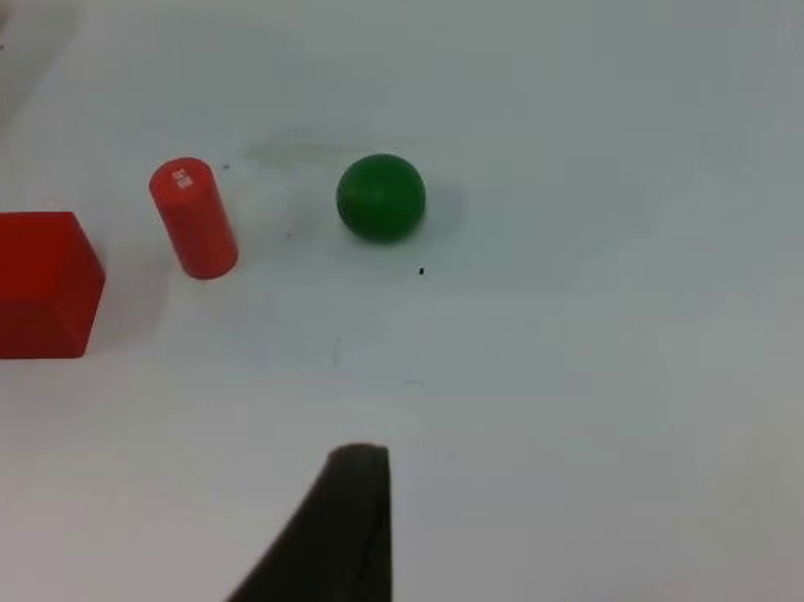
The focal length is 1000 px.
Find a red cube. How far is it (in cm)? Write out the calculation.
Location: (23, 281)
Endpoints: (22, 214), (22, 358)
Span in pixels = 358 - 214 = 144 px
Physical span ~ 6.7 cm
Distance = focal length * physical span / span in pixels = 1000 * 6.7 / 144 = 46.5 cm
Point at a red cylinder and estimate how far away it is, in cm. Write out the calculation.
Location: (186, 191)
Endpoints: (167, 227), (224, 208)
Span in pixels = sqrt((224 - 167)**2 + (227 - 208)**2) = 60 px
Physical span ~ 2.7 cm
Distance = focal length * physical span / span in pixels = 1000 * 2.7 / 60 = 45.0 cm
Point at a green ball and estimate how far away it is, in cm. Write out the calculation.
Location: (379, 187)
Endpoints: (336, 198), (424, 198)
Span in pixels = 424 - 336 = 88 px
Physical span ~ 4.3 cm
Distance = focal length * physical span / span in pixels = 1000 * 4.3 / 88 = 48.9 cm
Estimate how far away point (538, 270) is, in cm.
49.8
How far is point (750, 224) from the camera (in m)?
0.511
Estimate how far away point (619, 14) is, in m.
0.626
